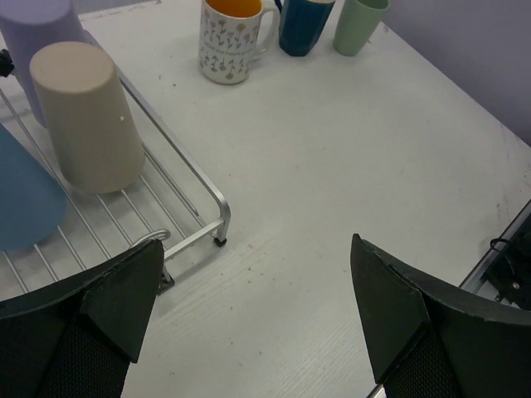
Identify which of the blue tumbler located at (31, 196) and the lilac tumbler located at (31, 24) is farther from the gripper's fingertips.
the lilac tumbler

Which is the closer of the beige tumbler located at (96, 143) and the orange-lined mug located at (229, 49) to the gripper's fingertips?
the beige tumbler

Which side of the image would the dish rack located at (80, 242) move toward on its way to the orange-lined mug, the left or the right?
right

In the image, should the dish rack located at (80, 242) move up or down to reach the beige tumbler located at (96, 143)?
up

